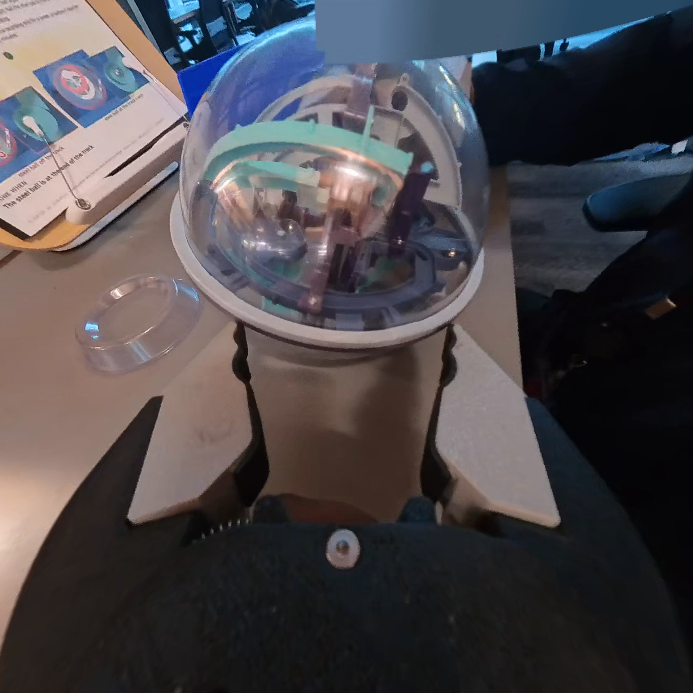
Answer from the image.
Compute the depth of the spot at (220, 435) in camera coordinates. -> around 7.4 centimeters
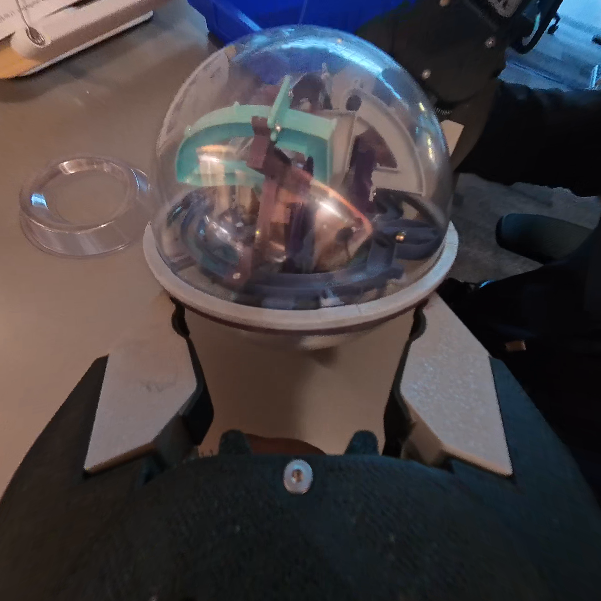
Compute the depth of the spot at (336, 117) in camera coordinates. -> around 9.3 centimeters
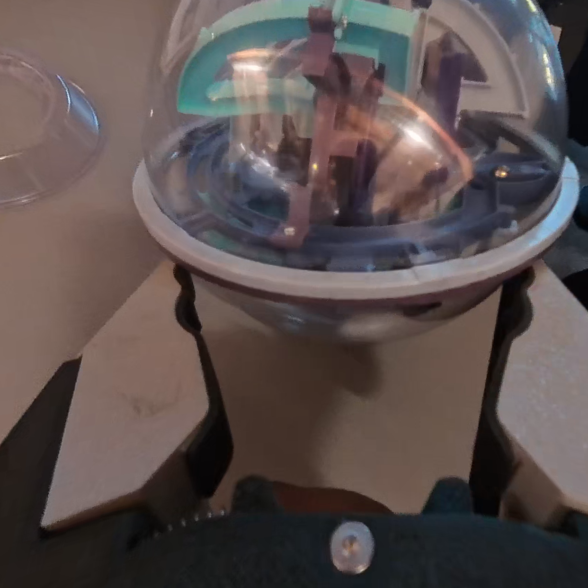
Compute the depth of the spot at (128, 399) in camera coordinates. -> around 8.1 centimeters
